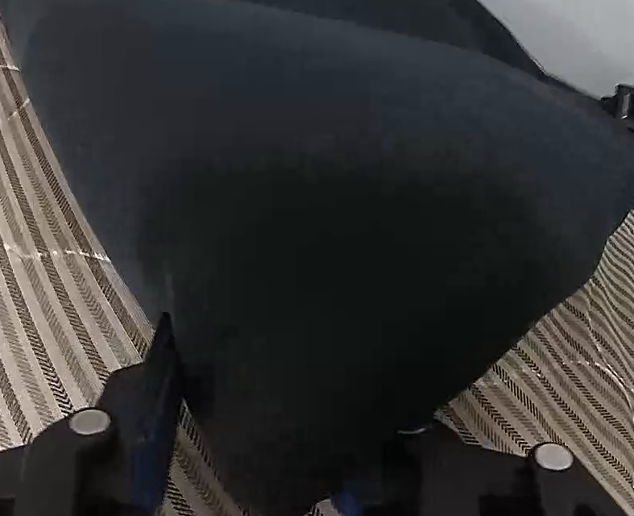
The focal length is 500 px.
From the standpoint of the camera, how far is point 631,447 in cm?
19.7

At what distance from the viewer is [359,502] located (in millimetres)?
78

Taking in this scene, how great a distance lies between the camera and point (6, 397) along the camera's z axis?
15.3 centimetres

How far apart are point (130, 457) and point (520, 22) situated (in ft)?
1.779

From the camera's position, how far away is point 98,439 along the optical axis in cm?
7.5

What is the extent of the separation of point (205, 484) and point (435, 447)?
10.1 centimetres

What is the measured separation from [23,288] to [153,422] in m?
0.136

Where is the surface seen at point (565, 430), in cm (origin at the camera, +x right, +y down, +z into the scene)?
(12.0, 8.4, 20.5)

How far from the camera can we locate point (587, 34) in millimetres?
410

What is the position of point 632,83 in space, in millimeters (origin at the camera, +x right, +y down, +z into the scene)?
(324, -158, 398)

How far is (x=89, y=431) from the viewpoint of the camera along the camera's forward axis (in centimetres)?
7.6

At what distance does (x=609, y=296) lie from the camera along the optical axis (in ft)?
0.866

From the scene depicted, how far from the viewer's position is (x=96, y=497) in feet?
0.223

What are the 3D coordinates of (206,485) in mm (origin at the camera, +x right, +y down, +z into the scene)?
(-35, 80, 156)

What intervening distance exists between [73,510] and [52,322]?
138 millimetres

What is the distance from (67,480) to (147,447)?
16 millimetres

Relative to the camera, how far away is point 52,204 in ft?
0.685
